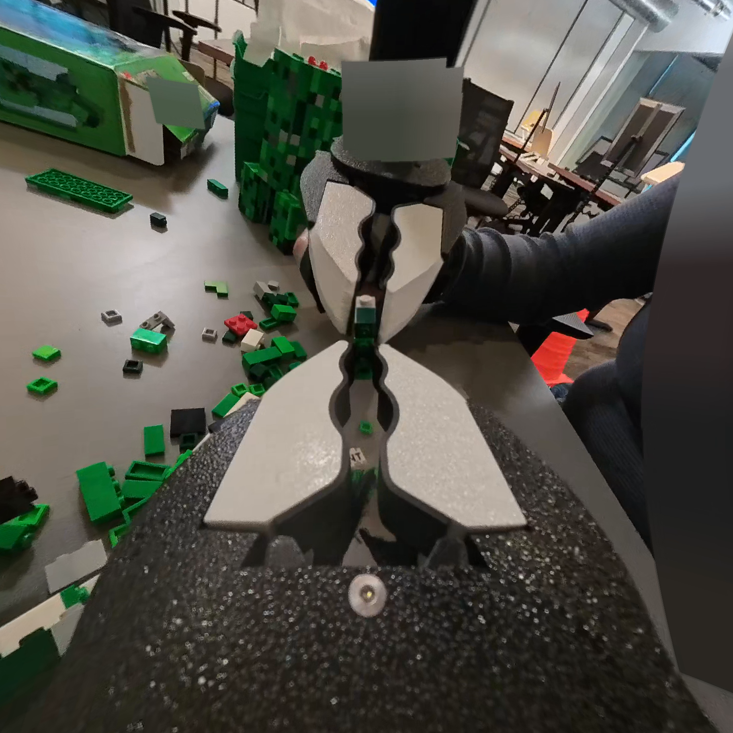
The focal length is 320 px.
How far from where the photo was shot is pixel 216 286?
0.831 ft

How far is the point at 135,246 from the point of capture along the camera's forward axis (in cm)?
25.8

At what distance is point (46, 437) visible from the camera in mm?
144

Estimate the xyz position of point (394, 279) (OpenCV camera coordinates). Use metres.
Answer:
(0.012, -0.038, 0.143)

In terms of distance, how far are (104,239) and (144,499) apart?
0.732ft

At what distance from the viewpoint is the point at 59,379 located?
16.5 centimetres

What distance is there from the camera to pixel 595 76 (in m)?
4.81

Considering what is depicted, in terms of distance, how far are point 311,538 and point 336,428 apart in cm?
2.6

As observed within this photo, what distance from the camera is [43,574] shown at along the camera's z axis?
0.11m

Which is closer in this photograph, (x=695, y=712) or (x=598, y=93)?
(x=695, y=712)

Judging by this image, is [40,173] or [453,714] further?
[40,173]

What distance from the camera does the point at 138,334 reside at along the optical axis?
0.19m

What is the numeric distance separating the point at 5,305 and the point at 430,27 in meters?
0.27

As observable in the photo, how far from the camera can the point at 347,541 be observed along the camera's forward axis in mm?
157

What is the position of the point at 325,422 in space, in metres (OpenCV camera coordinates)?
(-0.011, 0.015, 0.087)

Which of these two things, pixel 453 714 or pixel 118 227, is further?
pixel 118 227

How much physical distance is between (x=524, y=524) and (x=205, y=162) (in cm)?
52.8
